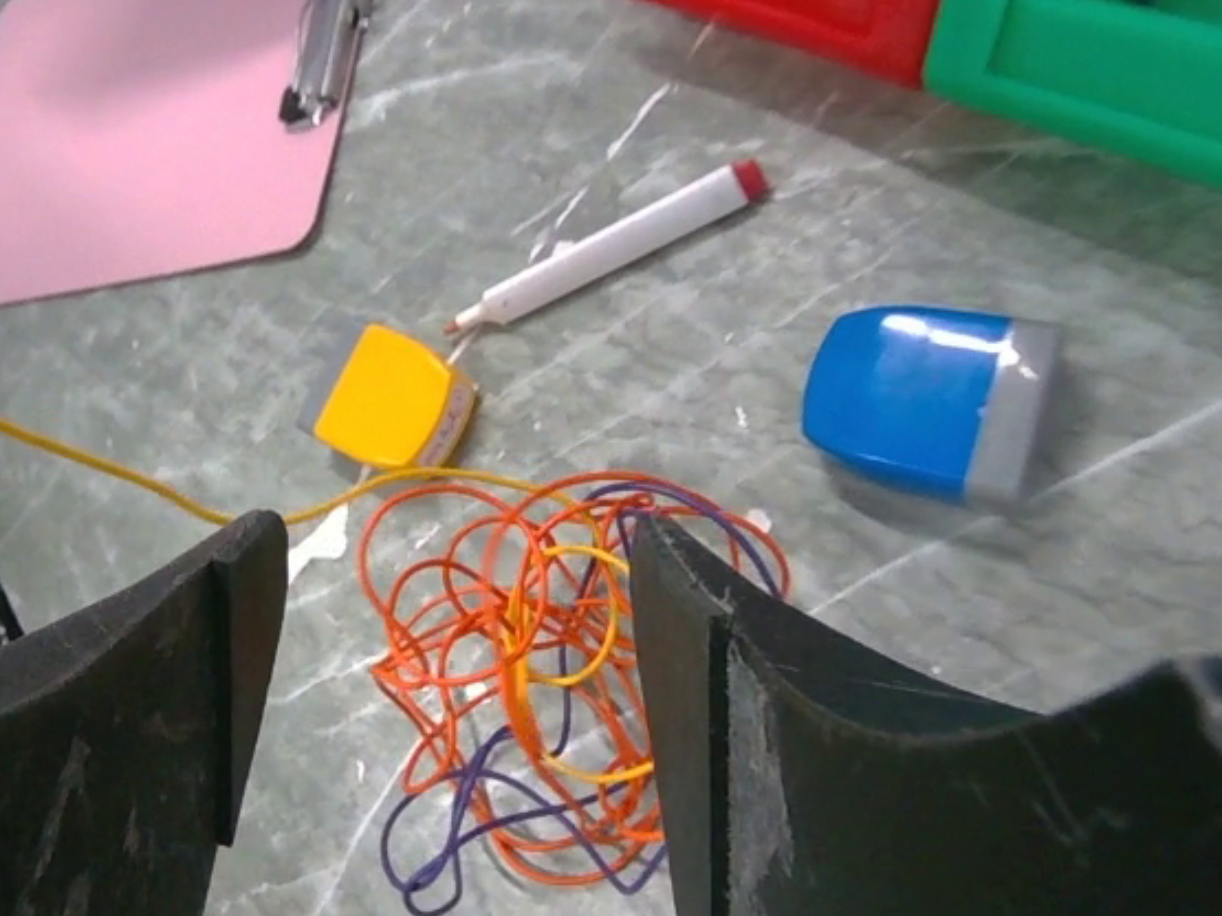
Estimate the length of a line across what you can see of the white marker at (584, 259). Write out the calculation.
Physical span ≈ 10.9 cm
Opposite edges: (445, 328), (760, 174)
Apparent span = √((760 − 445)² + (328 − 174)²) = 351 px
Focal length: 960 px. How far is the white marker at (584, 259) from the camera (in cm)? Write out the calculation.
Distance from the camera = focal length × physical span / apparent span = 960 × 10.9 / 351 = 29.8 cm
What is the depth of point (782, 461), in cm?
25.5
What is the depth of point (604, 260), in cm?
29.6
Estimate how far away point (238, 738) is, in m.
0.119
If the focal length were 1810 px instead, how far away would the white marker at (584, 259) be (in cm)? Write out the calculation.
Distance from the camera = focal length × physical span / apparent span = 1810 × 10.9 / 351 = 56.2 cm
